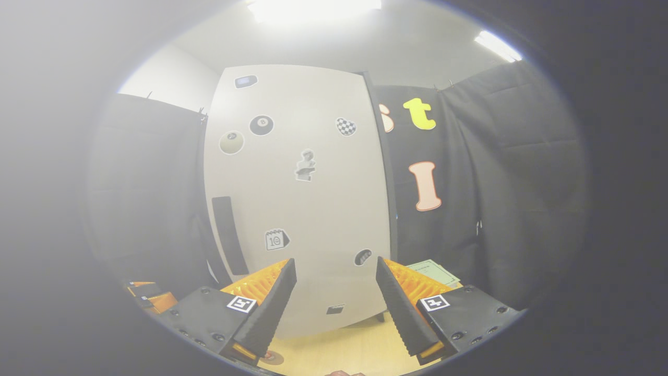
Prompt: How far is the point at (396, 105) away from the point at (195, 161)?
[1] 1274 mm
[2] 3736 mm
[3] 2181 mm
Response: [1]

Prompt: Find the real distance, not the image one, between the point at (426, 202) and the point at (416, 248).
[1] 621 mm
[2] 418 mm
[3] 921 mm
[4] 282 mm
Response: [4]

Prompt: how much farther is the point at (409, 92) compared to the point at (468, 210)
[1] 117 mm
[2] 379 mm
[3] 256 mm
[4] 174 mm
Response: [1]

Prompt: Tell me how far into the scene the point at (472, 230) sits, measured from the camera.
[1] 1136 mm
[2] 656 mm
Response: [2]

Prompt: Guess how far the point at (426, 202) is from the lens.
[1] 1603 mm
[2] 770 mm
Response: [2]

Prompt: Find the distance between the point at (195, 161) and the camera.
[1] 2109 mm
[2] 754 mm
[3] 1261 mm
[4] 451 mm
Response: [2]

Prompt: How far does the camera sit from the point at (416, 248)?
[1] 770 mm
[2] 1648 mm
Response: [1]

